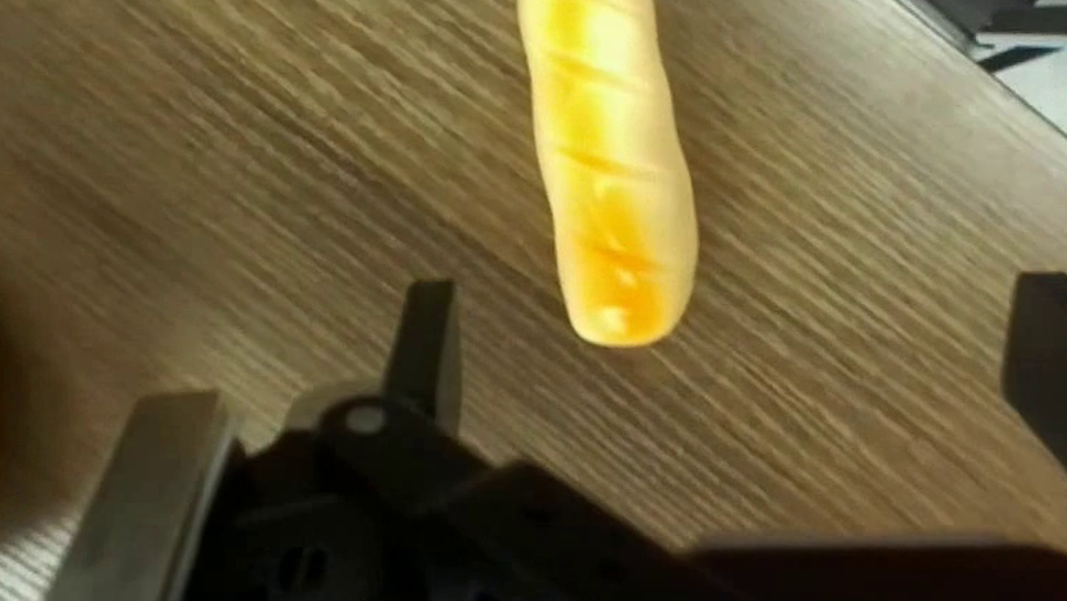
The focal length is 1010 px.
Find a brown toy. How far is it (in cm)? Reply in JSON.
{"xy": [612, 136], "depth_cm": 22.6}
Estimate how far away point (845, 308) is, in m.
0.256
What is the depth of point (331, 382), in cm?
26.4
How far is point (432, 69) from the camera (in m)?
0.247
